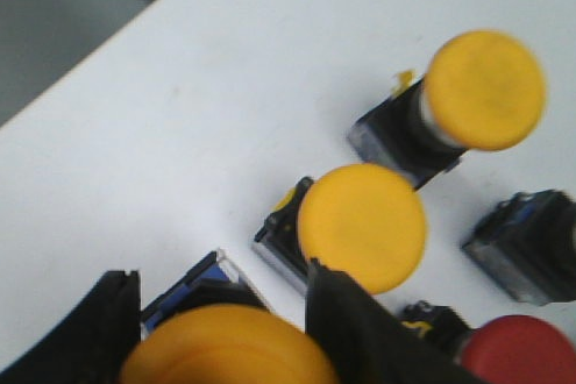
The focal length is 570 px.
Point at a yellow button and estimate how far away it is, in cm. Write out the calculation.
Pixel: (361, 215)
Edges: (306, 193), (422, 253)
Apparent span = sqrt((422 - 306)**2 + (253 - 193)**2) = 131 px
Actual span ~ 3.7 cm
Depth = focal length * actual span / apparent span = 570 * 3.7 / 131 = 16.1 cm
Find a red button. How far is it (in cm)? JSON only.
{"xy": [518, 354], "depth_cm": 16.2}
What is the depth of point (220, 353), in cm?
9.3
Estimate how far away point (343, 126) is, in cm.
24.9
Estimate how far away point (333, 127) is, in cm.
24.9
